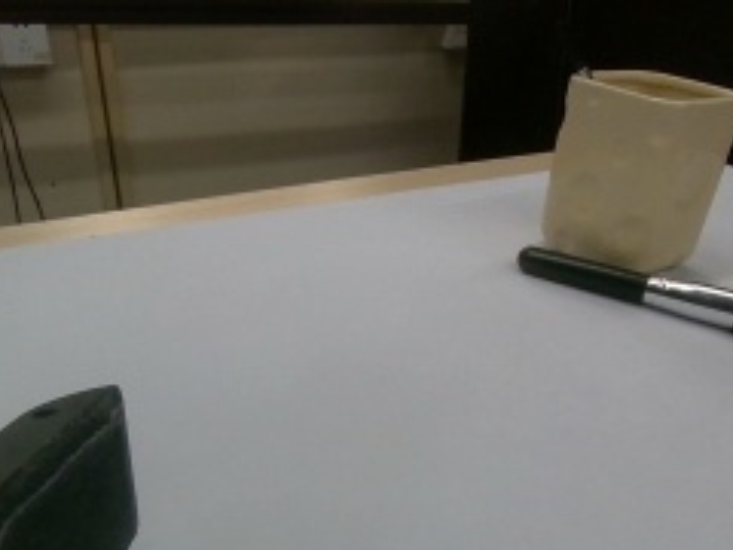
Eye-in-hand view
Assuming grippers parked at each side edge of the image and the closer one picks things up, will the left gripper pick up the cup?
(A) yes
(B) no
(B)
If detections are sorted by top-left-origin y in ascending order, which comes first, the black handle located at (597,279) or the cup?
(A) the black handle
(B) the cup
(B)
